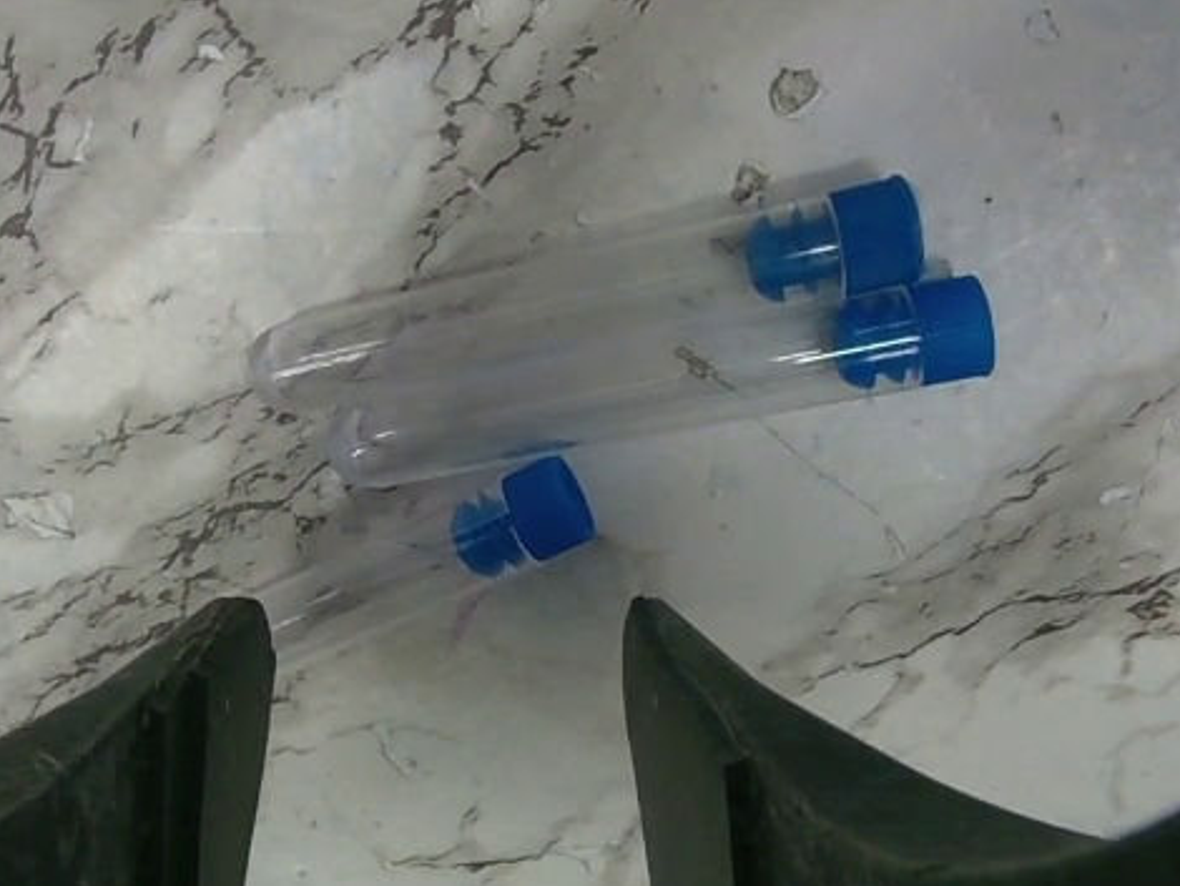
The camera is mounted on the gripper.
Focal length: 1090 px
- Starting from the centre of the picture, which direction leads toward the blue cap at x=849, y=239, right or left? Answer in JSON.
- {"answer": "right"}
- Within the frame, could more equal-width items be lined up side by side to the right of the blue-capped tube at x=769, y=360 than to its left? Answer in JSON.
- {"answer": "no"}
